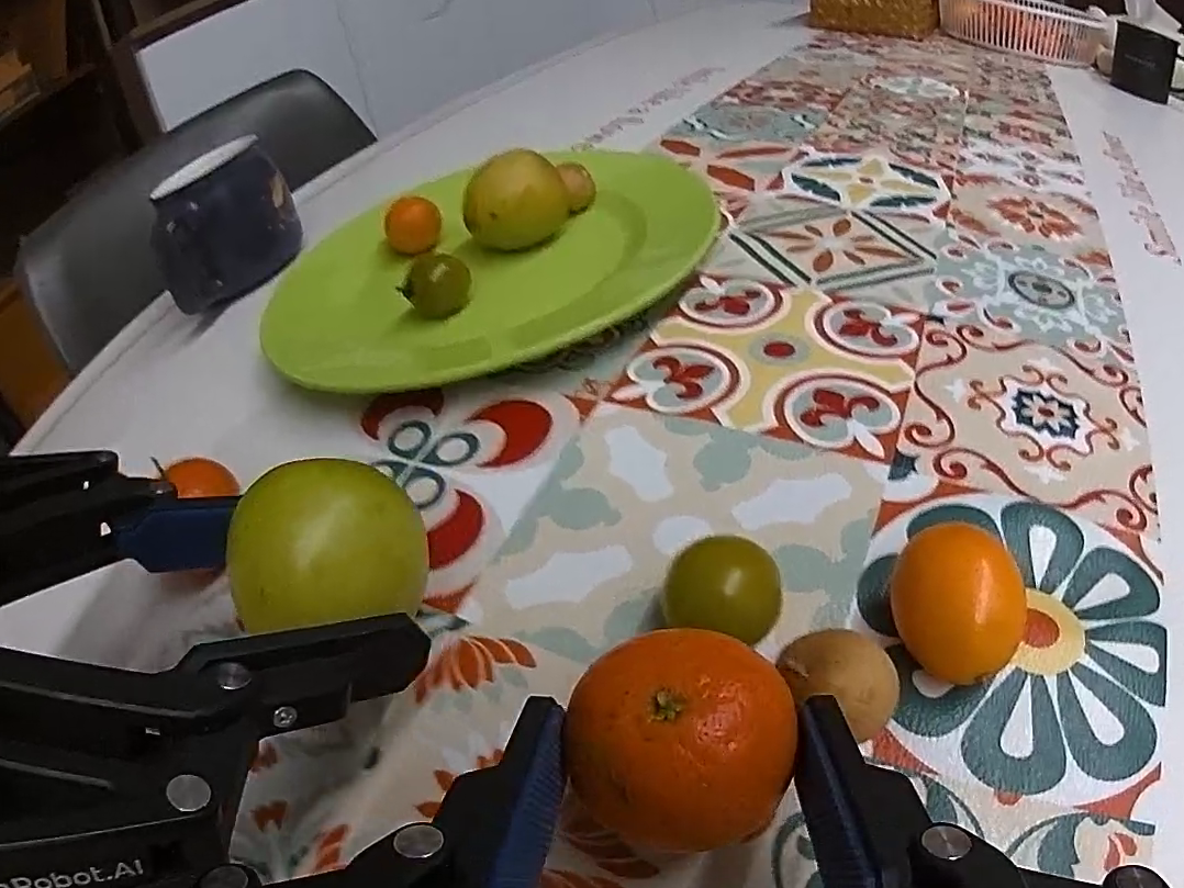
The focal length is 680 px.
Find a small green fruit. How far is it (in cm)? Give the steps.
Location: (721, 589)
Opposite edges: (665, 573), (784, 599)
Apparent span = √((784 − 665)² + (599 − 573)²) = 122 px
Physical span ≈ 2.8 cm
Distance from the camera = focal length × physical span / apparent span = 680 × 2.8 / 122 = 15.6 cm
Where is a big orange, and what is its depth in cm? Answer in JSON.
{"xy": [683, 734], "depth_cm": 10.0}
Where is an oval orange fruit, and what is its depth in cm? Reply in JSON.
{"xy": [958, 602], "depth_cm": 13.9}
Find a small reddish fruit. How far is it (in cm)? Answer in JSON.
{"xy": [576, 186], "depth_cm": 30.2}
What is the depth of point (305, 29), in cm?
74.6
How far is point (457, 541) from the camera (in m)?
0.195
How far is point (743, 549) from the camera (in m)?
0.156
